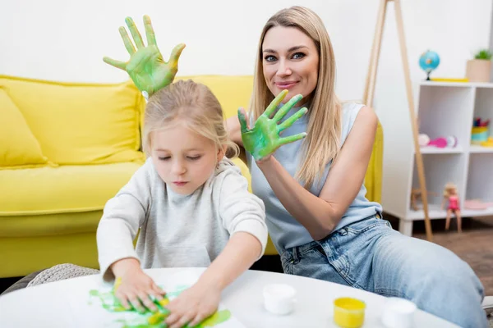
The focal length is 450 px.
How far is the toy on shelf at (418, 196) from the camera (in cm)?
270.9
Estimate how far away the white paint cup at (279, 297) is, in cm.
66.5
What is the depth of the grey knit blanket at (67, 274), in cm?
99.2
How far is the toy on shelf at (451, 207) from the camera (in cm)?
270.1
